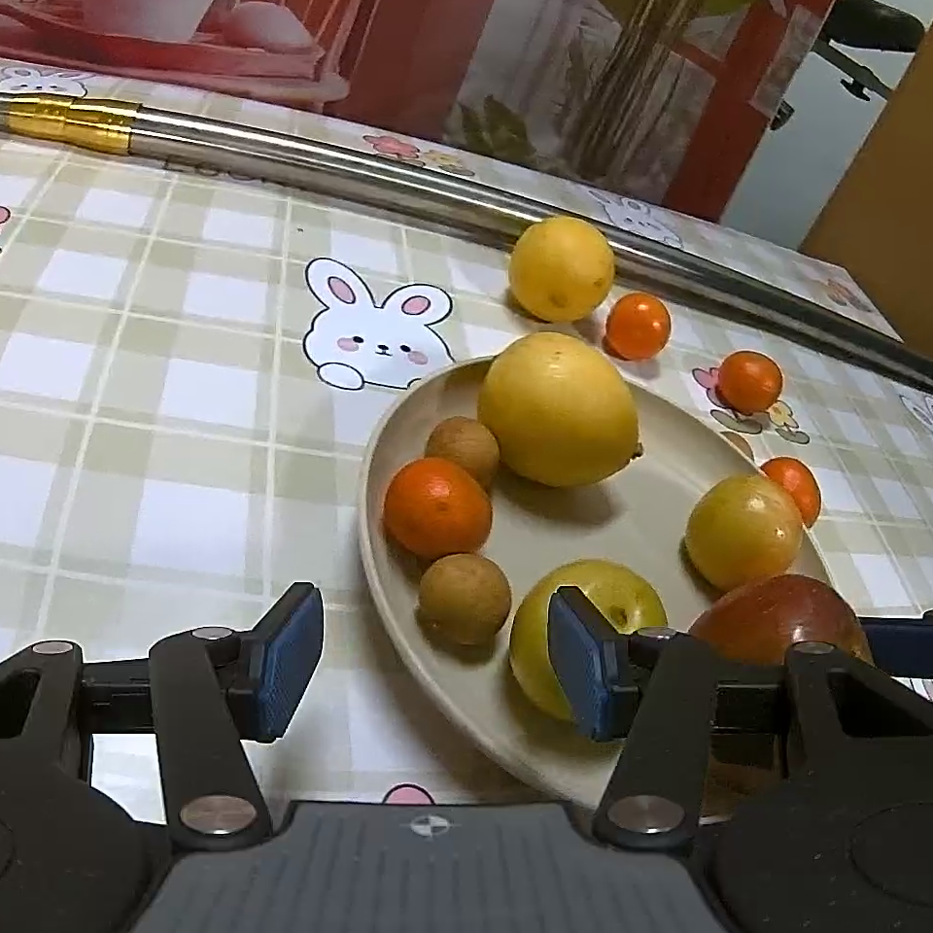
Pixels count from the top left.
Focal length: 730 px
If this photo were flipped top to bottom, which half would the part of the beige plate at (x=632, y=518) appear in, left or right? Return JSON. -> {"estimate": "right"}
Is a left pan the correct fix for the apple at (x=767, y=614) being off-centre? Return JSON. -> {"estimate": "no"}
